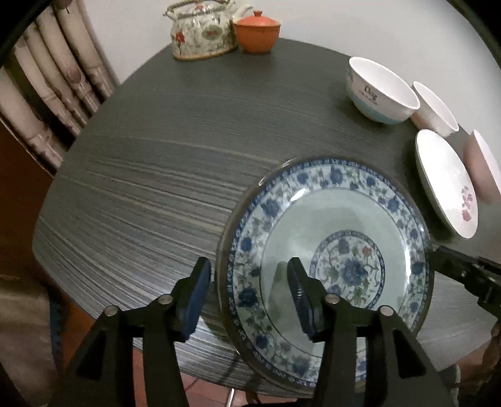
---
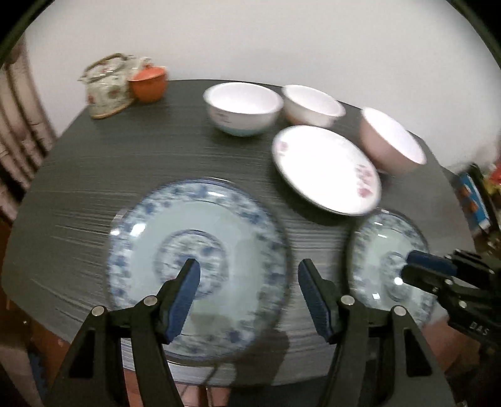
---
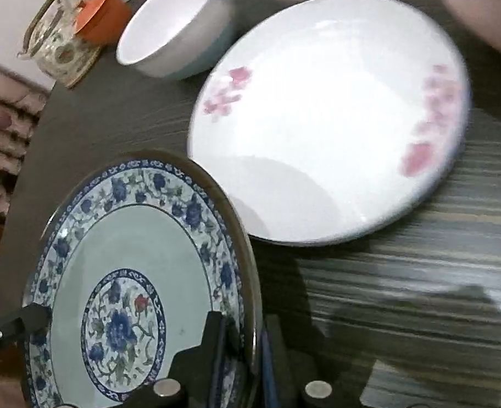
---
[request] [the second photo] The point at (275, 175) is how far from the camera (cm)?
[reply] Its depth is about 26.2 cm.
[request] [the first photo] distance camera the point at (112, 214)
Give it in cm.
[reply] 15.8 cm or so.
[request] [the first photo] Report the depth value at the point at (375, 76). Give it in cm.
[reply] Its depth is about 19.2 cm.
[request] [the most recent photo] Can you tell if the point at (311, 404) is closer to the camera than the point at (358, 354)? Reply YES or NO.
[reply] YES
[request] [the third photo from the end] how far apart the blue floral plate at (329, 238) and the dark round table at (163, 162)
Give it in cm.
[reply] Estimated: 16.9 cm.
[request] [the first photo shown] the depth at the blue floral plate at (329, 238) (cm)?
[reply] That's 14.2 cm.
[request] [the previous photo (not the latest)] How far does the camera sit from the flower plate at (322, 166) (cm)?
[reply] The flower plate at (322, 166) sits about 27.7 cm away.
